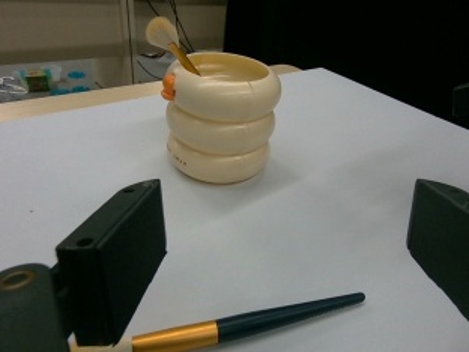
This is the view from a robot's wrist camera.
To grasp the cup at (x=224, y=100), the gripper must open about 3.7 in.
